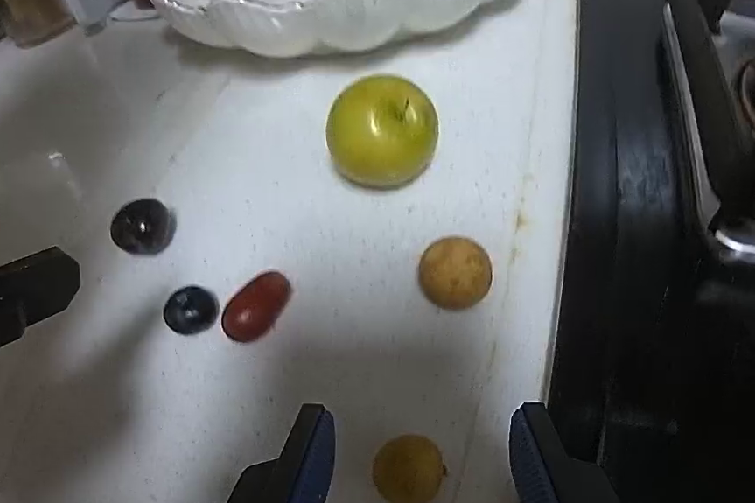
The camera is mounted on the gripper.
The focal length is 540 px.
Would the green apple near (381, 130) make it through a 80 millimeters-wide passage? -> Yep
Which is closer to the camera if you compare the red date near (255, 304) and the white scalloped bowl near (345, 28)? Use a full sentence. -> When the red date near (255, 304) and the white scalloped bowl near (345, 28) are compared by distance to the camera, the closer is the red date.
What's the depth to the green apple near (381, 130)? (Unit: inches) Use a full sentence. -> In this image, the depth of the green apple near (381, 130) is roughly 8.3 inches.
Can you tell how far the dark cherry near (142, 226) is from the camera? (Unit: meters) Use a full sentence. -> In camera coordinates, the dark cherry near (142, 226) has a depth of 0.221 meters.
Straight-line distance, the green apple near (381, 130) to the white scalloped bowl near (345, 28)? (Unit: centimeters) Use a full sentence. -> The direct distance between the green apple near (381, 130) and the white scalloped bowl near (345, 28) works out to 8.3 centimeters.
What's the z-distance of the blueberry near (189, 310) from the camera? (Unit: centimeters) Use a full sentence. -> From the viewpoint of this photo, the blueberry near (189, 310) is 20.1 centimeters away.
